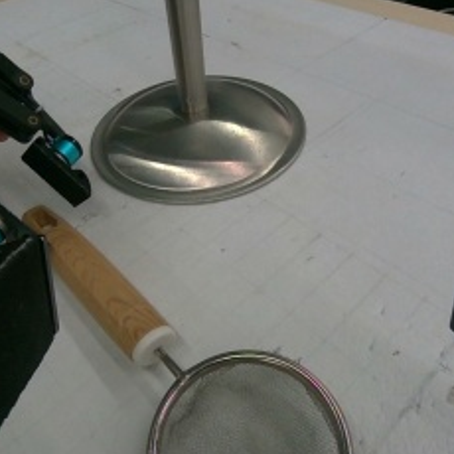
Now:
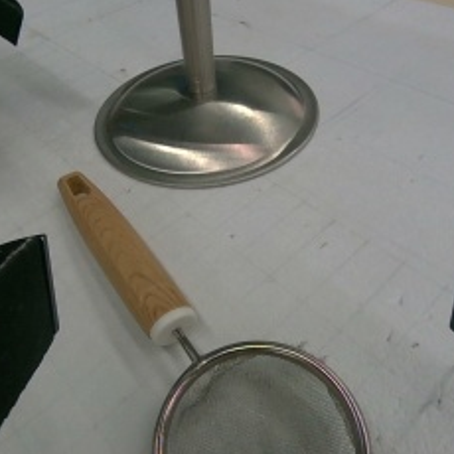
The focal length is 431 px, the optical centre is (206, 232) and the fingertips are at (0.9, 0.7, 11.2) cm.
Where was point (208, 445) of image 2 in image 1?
out of view
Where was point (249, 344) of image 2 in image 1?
[237, 354]
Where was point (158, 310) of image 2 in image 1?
[139, 332]
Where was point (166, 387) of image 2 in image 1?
[152, 404]
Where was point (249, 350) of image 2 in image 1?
[237, 359]
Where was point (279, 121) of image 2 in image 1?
[268, 139]
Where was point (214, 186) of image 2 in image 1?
[206, 202]
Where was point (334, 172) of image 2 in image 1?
[320, 188]
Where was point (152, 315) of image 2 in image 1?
[133, 337]
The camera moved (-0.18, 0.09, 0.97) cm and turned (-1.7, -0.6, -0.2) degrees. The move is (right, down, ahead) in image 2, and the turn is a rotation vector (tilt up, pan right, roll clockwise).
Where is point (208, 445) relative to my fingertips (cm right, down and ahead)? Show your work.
Match in image 1: out of view, so can't triangulate
Depth by eye: about 15.2 cm
Right of the camera = (x - centre x) * depth / focal length = (208 - 206) * 15.2 / 431 = 0.1 cm
Down from the camera = (y - centre y) * depth / focal length = (445 - 232) * 15.2 / 431 = 7.5 cm
Offset = (right, down, depth) - fingertips = (0.1, 7.5, 15.2) - (0.9, 0.7, 11.2) = (-0.8, 6.8, 4.0) cm
Between the fingers? no
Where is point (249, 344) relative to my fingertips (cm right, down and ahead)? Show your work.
Match in image 1: (237, 354)
Lens distortion: small
Without the rotation = (237, 354) rotated by (1.7, 0.6, 0.2) degrees = (241, 341)
Shift in x = 241 - 249 = -8 px, too small to triangulate
Depth by eye: about 16.8 cm
Right of the camera = (x - centre x) * depth / focal length = (249 - 206) * 16.8 / 431 = 1.7 cm
Down from the camera = (y - centre y) * depth / focal length = (344 - 232) * 16.8 / 431 = 4.4 cm
Offset = (right, down, depth) - fingertips = (1.7, 4.4, 16.8) - (0.9, 0.7, 11.2) = (0.8, 3.7, 5.6) cm
Between the fingers? no
